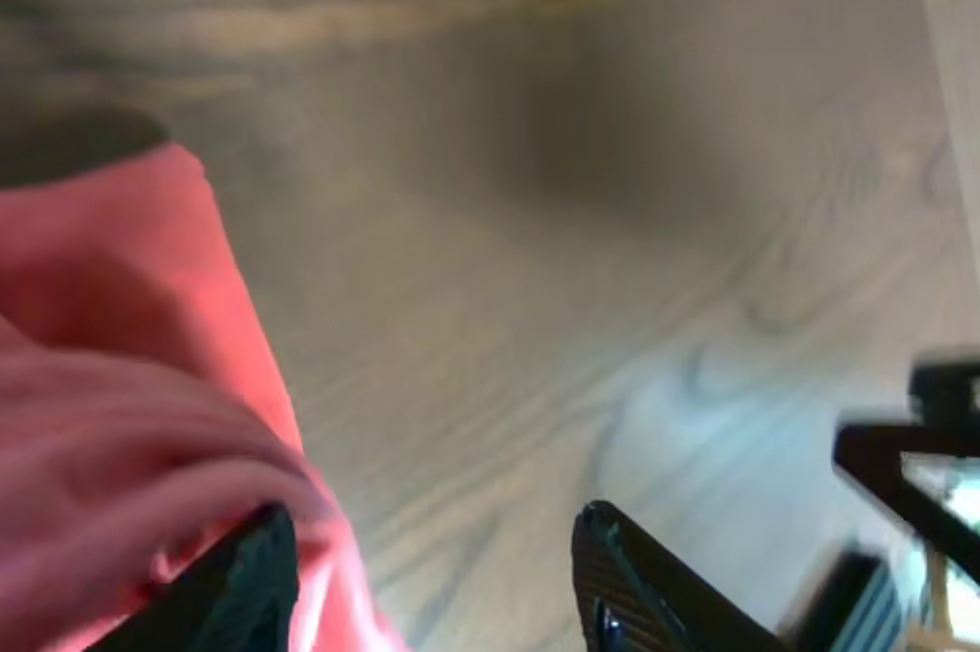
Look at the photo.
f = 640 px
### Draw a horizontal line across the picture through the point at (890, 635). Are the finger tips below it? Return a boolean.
False

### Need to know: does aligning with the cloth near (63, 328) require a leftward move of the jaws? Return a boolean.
True

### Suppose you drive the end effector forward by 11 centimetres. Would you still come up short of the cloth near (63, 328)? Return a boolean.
False

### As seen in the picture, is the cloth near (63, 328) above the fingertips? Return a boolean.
True

